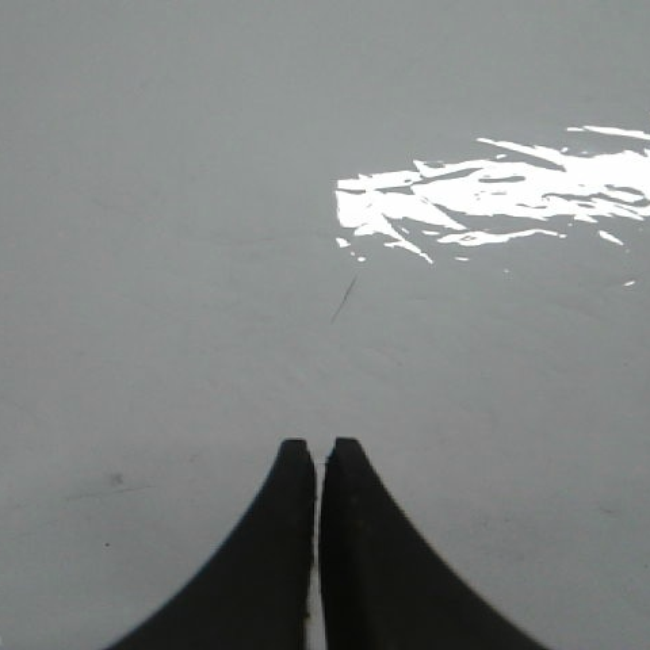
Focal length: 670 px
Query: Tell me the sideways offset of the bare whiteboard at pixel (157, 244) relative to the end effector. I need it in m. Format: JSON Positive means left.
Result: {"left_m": 0.052}
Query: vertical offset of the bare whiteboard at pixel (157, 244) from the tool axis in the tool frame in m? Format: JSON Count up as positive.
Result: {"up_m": 0.010}
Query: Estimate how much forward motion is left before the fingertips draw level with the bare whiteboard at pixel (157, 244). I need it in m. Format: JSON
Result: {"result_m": 0.119}
